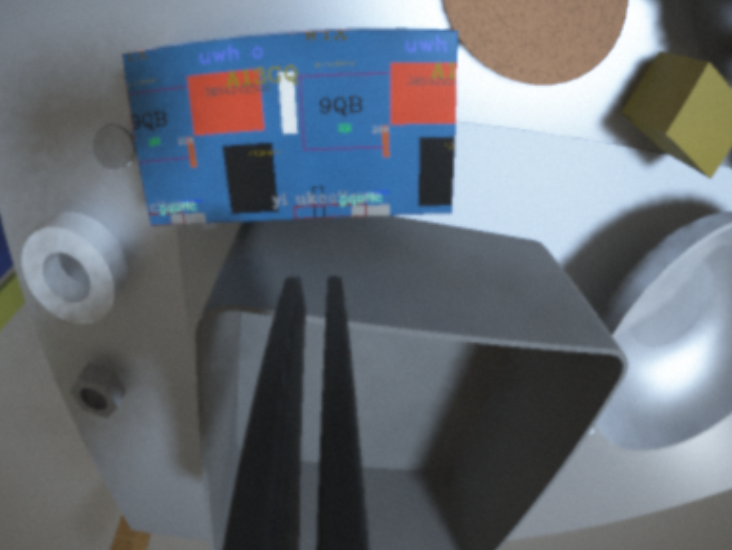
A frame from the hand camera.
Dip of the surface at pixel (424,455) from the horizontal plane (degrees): 0°
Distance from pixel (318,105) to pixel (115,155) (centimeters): 12.1 centimeters
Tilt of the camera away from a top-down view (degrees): 31°
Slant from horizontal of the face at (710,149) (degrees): 0°
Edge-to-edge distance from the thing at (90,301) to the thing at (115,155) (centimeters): 3.3 centimeters
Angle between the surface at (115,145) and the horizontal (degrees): 0°
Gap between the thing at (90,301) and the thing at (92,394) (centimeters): 4.9 centimeters
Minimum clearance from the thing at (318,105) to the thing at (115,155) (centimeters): 2.6 centimeters
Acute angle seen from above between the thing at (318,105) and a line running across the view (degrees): 1°
